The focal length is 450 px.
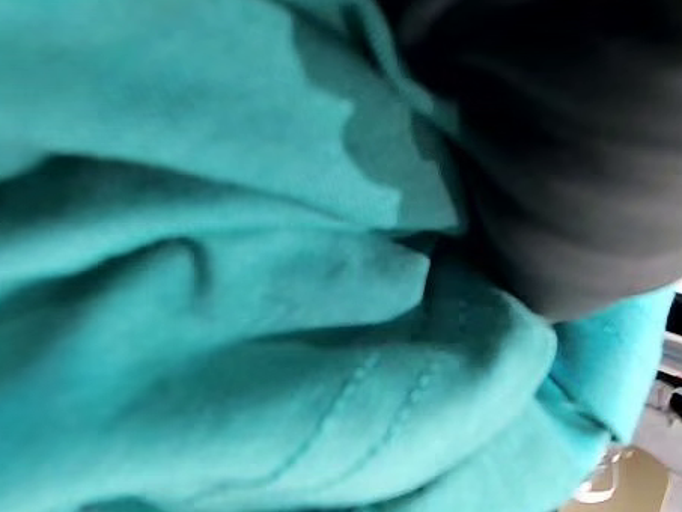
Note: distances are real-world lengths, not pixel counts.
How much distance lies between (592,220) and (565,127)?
17mm

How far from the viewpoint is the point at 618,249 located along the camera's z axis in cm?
7.6

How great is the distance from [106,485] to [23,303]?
29 millimetres

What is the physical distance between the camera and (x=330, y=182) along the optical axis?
6.9cm

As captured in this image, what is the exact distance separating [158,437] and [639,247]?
3.39 inches

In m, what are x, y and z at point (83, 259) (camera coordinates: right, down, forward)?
(-0.036, 0.001, 0.071)

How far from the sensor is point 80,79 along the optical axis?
65 mm

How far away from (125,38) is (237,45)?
1.4cm

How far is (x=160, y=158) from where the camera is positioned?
0.07 m

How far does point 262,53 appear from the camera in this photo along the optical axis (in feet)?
0.23

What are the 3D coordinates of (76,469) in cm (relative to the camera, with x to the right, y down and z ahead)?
(-3.7, 3.0, 7.0)

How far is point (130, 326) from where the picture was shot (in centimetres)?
7.2

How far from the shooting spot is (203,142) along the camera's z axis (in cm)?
6.9

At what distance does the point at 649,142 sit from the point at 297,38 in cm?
5.5

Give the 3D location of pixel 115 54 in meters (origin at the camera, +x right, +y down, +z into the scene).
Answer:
(-0.030, -0.027, 0.066)

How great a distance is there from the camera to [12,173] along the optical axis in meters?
0.07

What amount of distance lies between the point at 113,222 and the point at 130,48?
2.3 centimetres

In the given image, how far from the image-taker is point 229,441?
0.07 m
